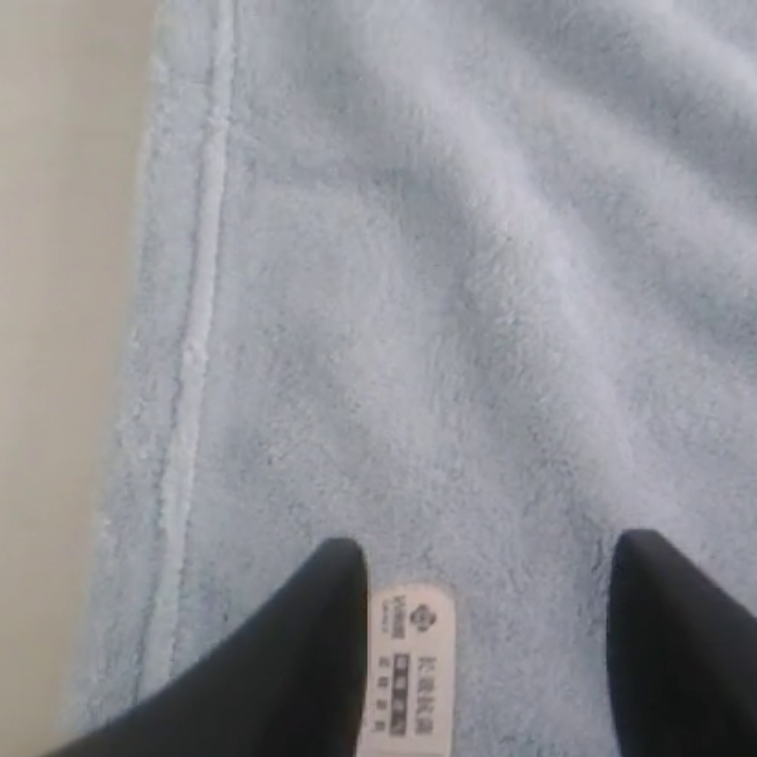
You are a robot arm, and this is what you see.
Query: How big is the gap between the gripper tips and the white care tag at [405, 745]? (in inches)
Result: around 4.1 in
